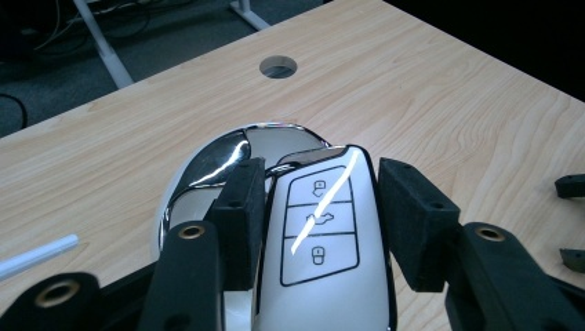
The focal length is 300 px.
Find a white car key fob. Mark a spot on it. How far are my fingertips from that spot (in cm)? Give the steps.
Where the fingertips would meet: at (318, 185), depth ≈ 11.4 cm
White car key fob: at (326, 286), depth ≈ 7.5 cm
Forward = object depth - fingertip depth = 7.5 - 11.4 = -3.9 cm
Right of the fingertips ≈ -0.1 cm
Down from the fingertips ≈ 2.3 cm
Total distance = √(forward² + right² + down²) = √((-3.9)² + (-0.1)² + 2.3²) = 4.5 cm
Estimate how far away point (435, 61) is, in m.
0.406
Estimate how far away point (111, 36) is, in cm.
156.2
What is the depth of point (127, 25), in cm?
162.3
